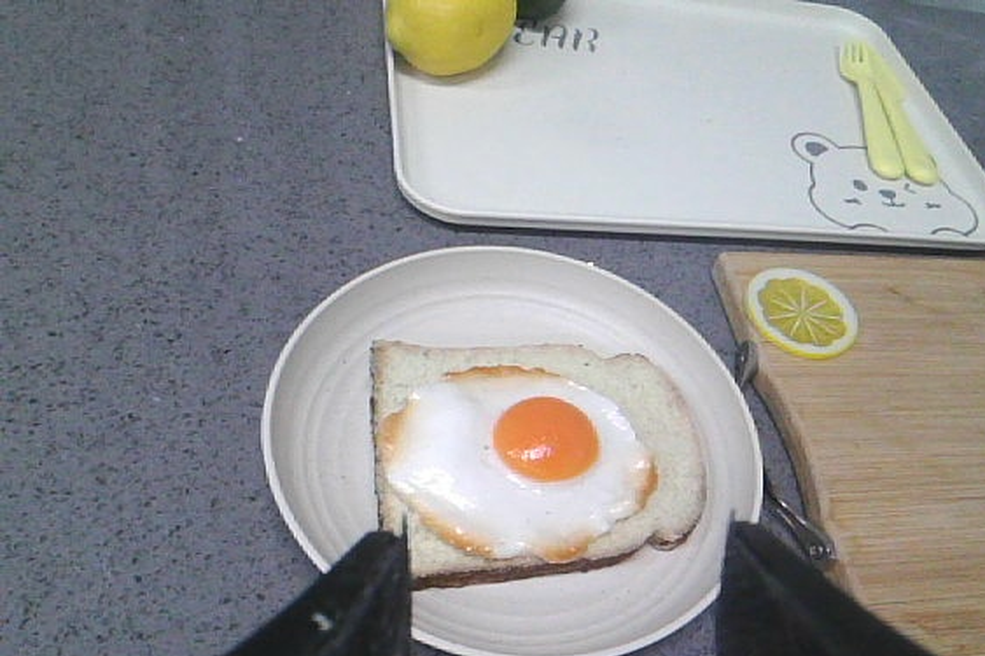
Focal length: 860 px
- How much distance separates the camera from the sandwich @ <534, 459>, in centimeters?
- 33.0 centimeters
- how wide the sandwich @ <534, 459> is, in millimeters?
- 134 millimeters
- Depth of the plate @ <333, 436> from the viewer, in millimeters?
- 343 millimeters
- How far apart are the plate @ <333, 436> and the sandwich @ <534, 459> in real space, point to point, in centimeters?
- 8.2 centimeters
